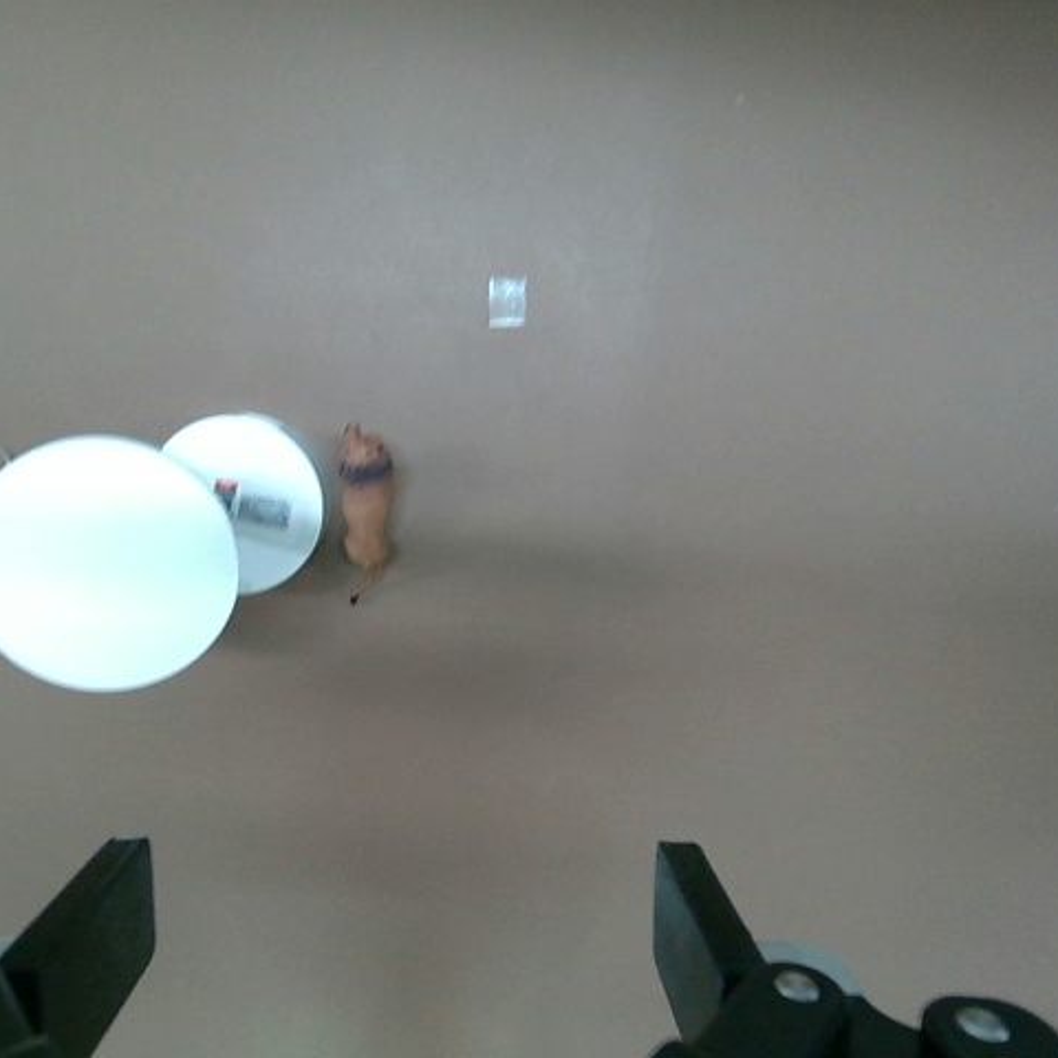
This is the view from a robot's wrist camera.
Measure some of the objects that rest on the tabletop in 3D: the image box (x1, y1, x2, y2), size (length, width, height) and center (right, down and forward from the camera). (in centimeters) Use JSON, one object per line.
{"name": "brown dog figurine", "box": [339, 423, 395, 606], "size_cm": [11.2, 2.9, 7.2], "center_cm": [-10.3, -1.2, 55.1]}

